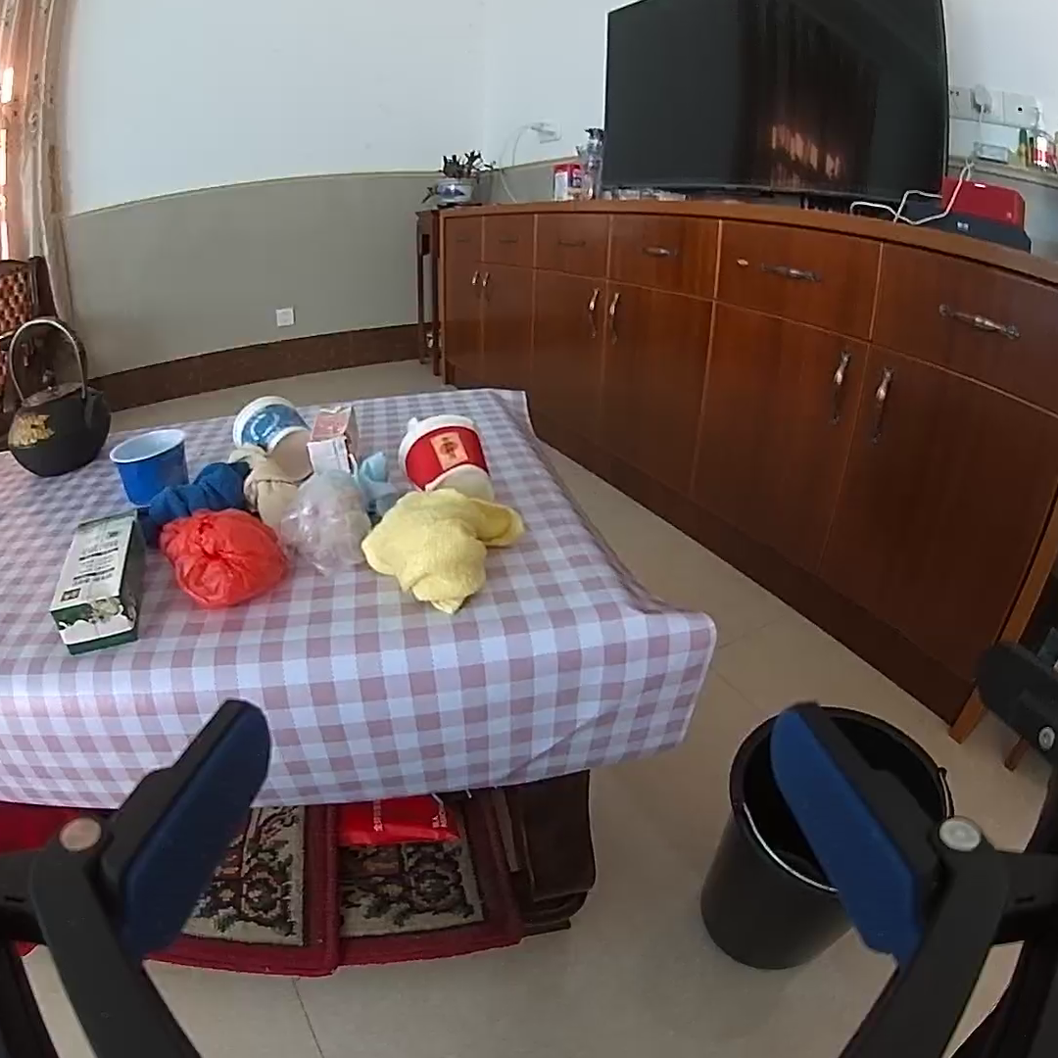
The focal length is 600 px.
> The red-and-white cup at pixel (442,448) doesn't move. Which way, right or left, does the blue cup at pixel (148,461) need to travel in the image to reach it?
Right
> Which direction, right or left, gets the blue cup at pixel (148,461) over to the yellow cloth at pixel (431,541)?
Right
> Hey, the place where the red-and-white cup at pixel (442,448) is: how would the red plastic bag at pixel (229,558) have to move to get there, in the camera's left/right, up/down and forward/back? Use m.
0.125 m right, 0.082 m up and 0.105 m forward
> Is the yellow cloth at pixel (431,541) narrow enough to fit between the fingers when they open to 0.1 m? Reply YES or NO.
YES
